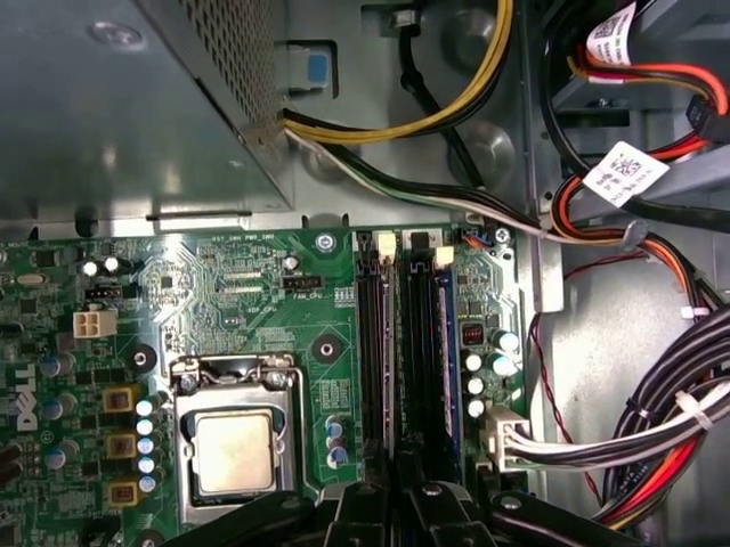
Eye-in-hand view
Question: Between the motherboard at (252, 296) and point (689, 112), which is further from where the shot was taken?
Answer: the motherboard at (252, 296)

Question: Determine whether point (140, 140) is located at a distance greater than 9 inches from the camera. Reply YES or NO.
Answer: NO

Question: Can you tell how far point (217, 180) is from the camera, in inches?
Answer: 5.3 inches

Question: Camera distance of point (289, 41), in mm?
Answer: 197 millimeters

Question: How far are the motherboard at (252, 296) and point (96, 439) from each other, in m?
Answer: 0.085 meters

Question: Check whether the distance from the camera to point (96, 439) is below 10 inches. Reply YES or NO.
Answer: YES

